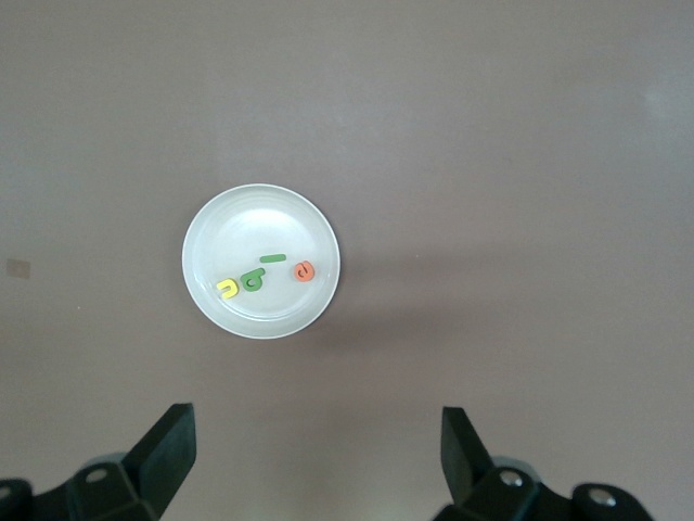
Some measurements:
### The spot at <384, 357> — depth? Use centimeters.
57.6 centimeters

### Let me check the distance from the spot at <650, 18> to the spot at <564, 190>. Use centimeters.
22.3 centimeters

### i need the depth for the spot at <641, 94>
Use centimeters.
52.2 centimeters

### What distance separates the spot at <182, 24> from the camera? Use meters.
0.502 meters

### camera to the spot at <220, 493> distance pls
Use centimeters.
60.8 centimeters

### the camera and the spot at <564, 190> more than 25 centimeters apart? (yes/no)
yes

